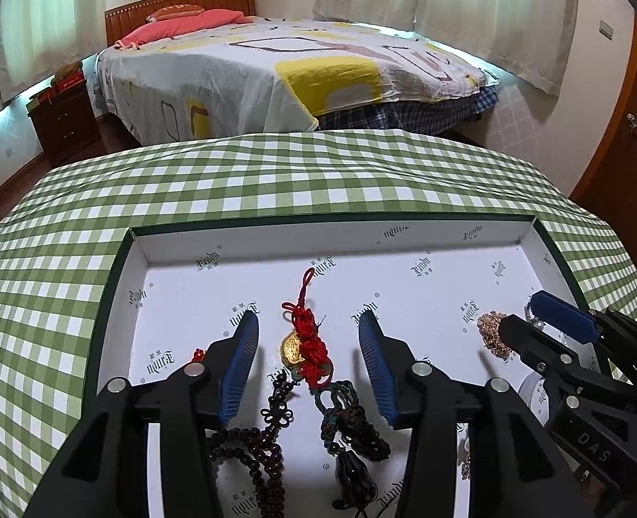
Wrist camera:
Question: what is the distance from camera to the spot at (365,34) minus the distance to the spot at (183,196)
Answer: Just about 26.1 inches.

Question: What distance separates the spot at (524,233) from the camera?
Answer: Depth: 7.9 inches.

Question: Which is nearer to us in this shot, the spot at (137,207) or the spot at (482,91)?
Answer: Closer: the spot at (137,207)

Question: What's the camera depth reading for the spot at (209,80)?
Answer: Somewhere near 14.0 inches.

Question: So how far away from us is the spot at (240,105) in this picture?
Answer: About 13.5 inches.

Question: Give the 3D distance separating the spot at (137,207) and the spot at (482,91).
Answer: Best guess: 55.8 inches.

